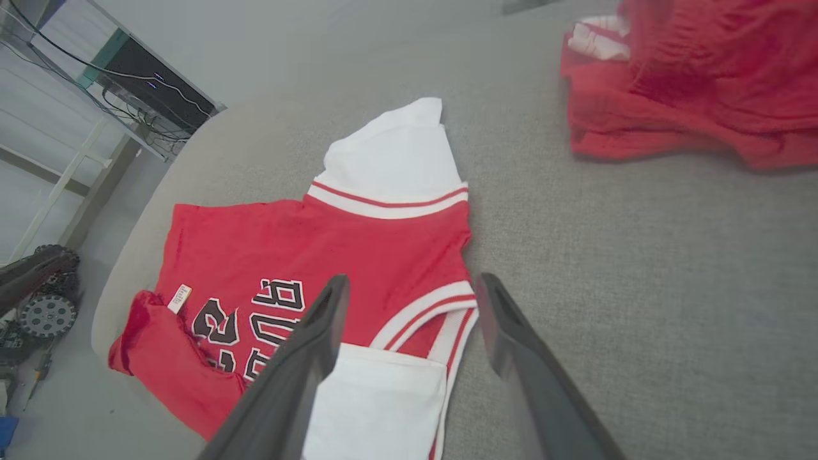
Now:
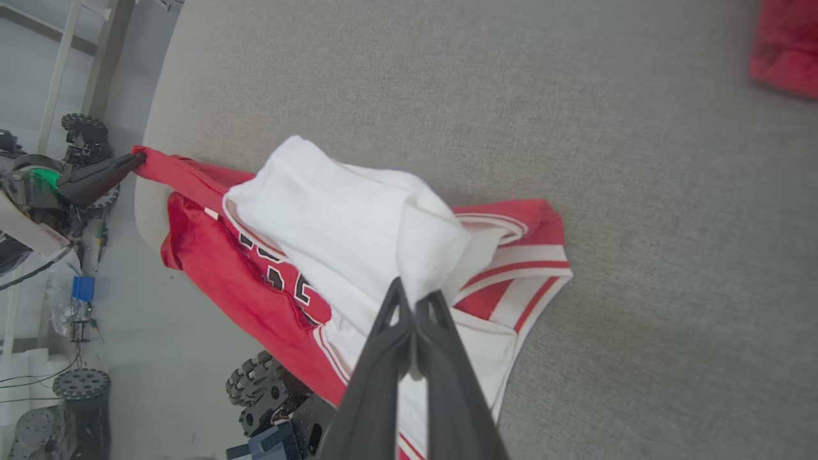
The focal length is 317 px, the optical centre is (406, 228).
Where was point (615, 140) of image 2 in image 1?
[497, 204]
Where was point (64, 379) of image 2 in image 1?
out of view
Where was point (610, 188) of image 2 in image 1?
[499, 236]
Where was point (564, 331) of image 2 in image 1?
[484, 358]
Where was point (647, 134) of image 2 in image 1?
[517, 197]
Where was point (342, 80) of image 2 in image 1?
[306, 189]
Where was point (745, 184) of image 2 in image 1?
[585, 218]
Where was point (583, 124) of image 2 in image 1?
[475, 197]
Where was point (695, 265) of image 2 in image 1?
[567, 281]
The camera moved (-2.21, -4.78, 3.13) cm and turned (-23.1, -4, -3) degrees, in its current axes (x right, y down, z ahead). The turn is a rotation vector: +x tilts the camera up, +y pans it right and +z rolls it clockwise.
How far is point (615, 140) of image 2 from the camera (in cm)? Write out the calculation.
Same point in image 1: (497, 204)
Lens distortion: small
With the camera's turn undone = (497, 204) rotated by (23.1, 4, 3) degrees = (540, 68)
Parallax in x = 540 − 615 = -75 px
Pixels from centre = 540 − 406 = 134 px
Depth = (focal length × move right − pixels from centre × move ahead) / parallax = (317 × (-2.21) − 134 × 3.13) / (-75) = (-700.57 − 419.42) / (-75) = -1119.99 / (-75) = 14.9 cm
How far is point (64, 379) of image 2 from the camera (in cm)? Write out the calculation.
Same point in image 1: out of view, so can't triangulate
Estimated depth ≈ 130.0 cm
